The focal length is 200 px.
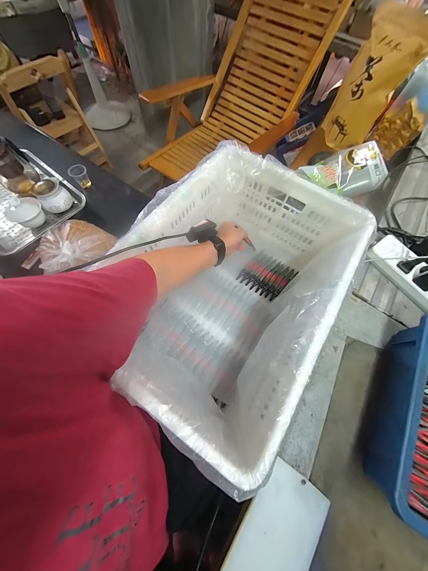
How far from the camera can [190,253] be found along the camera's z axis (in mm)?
358

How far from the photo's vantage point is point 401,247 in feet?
1.42

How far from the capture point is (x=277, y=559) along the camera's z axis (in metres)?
0.25

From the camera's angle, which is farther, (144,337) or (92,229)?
(92,229)

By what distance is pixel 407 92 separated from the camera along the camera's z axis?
25.95 inches

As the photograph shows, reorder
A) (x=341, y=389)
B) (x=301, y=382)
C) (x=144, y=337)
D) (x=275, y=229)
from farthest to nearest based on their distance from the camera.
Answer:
(x=275, y=229), (x=144, y=337), (x=341, y=389), (x=301, y=382)

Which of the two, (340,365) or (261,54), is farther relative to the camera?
(261,54)

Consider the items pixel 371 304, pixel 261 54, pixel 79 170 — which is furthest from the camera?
pixel 261 54

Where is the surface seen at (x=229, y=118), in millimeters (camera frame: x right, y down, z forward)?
(87, -916, 1082)

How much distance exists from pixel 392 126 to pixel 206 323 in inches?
36.46

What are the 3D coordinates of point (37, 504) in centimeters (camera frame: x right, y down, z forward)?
(-11.6, 14.4, 13.0)

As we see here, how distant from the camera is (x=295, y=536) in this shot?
26.1cm

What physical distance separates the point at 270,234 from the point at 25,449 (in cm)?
57.4

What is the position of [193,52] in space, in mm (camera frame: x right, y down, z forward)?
(-106, -1194, 1011)

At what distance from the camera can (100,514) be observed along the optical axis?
0.17 meters

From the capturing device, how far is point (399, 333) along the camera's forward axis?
381mm

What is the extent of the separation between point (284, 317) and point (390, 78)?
0.77m

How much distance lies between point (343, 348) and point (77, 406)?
1.359ft

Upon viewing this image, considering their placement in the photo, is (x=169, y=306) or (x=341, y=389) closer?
(x=341, y=389)

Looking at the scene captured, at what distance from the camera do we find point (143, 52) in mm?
1037

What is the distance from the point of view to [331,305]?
0.30 m

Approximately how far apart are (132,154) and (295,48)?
1.14 m

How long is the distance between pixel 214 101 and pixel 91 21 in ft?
4.69
